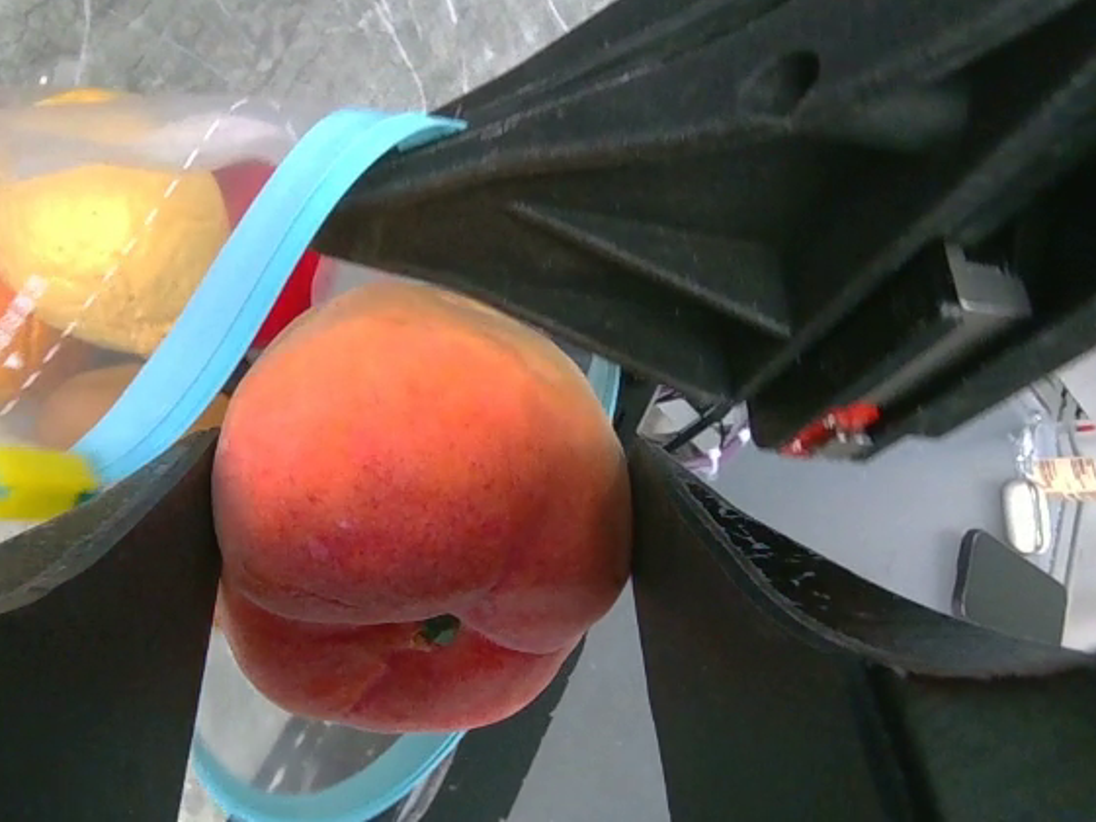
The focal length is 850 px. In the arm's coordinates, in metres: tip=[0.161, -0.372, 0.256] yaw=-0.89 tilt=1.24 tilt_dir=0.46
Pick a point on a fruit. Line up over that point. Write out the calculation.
Fruit: pixel (422, 520)
Where the gripper would land: (436, 457)
Gap right in the picture ≈ -0.017 m
Gap up in the picture ≈ -0.015 m
Picture right, in the arm's axes = (cos(yaw), sin(yaw)) = (cos(-0.89), sin(-0.89)) = (0.629, -0.777)
Picture up, in the arm's axes = (-sin(yaw), cos(yaw)) = (0.777, 0.629)
Move = gap right × picture right + gap up × picture up = -0.017 × (0.629, -0.777) + (-0.015) × (0.777, 0.629) = (-0.022, 0.004) m
Target = tip + move = (0.161, -0.372) + (-0.022, 0.004) = (0.139, -0.368) m
Distance to move = √((-0.022)² + 0.004²) = 0.022 m
Lined up before the move (within 0.02 m)? 0.022 ≥ 0.02, so no
